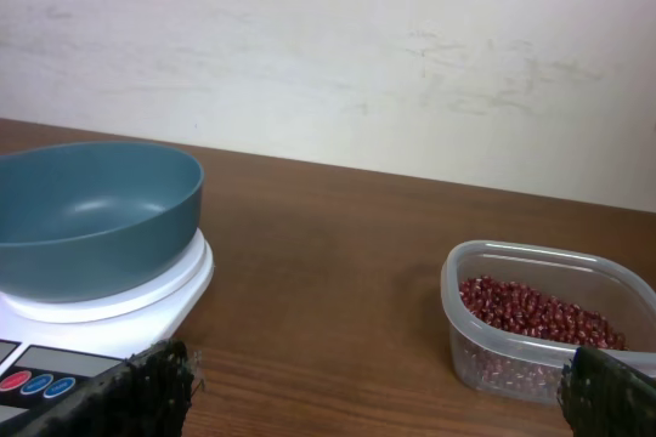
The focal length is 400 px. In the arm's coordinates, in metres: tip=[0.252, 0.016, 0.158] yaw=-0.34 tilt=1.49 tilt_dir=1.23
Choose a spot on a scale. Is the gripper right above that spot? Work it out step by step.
Scale: pixel (63, 340)
Going straight down, the gripper lands: below the image
Error right in the image ≈ -0.204 m
Error up in the image ≈ 0.123 m
Image right, in the arm's axes = (cos(yaw), sin(yaw)) = (cos(-0.34), sin(-0.34)) = (0.943, -0.333)
Image up, in the arm's axes = (-sin(yaw), cos(yaw)) = (0.333, 0.943)
Move = error right * image right + error up * image up = -0.204 * (0.943, -0.333) + 0.123 * (0.333, 0.943) = (-0.151, 0.184) m
Target = tip + move = (0.252, 0.016) + (-0.151, 0.184) = (0.101, 0.200) m
Distance to move = sqrt((-0.151)^2 + 0.184^2) = 0.238 m
Lined up (within 0.02 m)? 0.238 >= 0.02, so no
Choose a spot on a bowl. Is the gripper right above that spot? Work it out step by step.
Bowl: pixel (99, 199)
Going straight down, the gripper lands: below the image
Error right in the image ≈ -0.253 m
Error up in the image ≈ 0.253 m
Image right, in the arm's axes = (cos(yaw), sin(yaw)) = (cos(-0.34), sin(-0.34)) = (0.943, -0.333)
Image up, in the arm's axes = (-sin(yaw), cos(yaw)) = (0.333, 0.943)
Move = error right * image right + error up * image up = -0.253 * (0.943, -0.333) + 0.253 * (0.333, 0.943) = (-0.154, 0.323) m
Target = tip + move = (0.252, 0.016) + (-0.154, 0.323) = (0.098, 0.339) m
Distance to move = sqrt((-0.154)^2 + 0.323^2) = 0.358 m
Lined up (within 0.02 m)? 0.358 >= 0.02, so no
